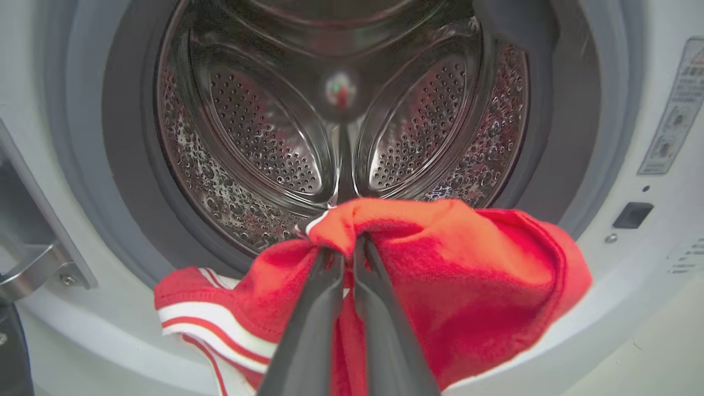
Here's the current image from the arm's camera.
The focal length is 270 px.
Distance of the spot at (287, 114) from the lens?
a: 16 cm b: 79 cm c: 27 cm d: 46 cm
d
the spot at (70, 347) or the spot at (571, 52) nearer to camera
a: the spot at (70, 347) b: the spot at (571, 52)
b
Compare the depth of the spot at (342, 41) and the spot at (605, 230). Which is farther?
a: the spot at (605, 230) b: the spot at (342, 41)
b
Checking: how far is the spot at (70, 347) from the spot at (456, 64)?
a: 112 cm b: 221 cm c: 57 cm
c
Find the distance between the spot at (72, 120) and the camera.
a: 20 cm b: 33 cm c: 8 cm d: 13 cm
d
